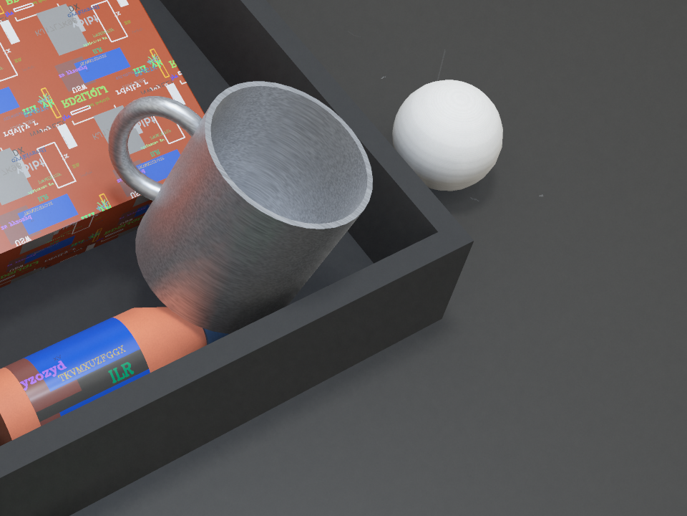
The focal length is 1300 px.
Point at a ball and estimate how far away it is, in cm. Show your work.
Pixel: (448, 134)
Opposite edges: (414, 92), (485, 174)
Apparent size = √((485 - 414)² + (174 - 92)²) = 108 px
Physical size ≈ 6.4 cm
Depth = focal length × physical size / apparent size = 1300 × 6.4 / 108 = 77.0 cm
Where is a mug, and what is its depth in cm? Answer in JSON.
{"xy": [220, 228], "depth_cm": 61.2}
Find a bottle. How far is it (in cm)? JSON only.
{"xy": [92, 365], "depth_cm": 63.5}
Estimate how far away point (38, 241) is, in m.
0.666
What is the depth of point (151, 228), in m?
0.655
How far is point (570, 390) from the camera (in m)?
0.733
